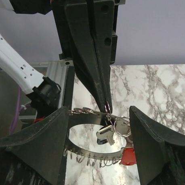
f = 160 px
claw tip to the silver key seen at (x=106, y=134) distance: 56 millimetres
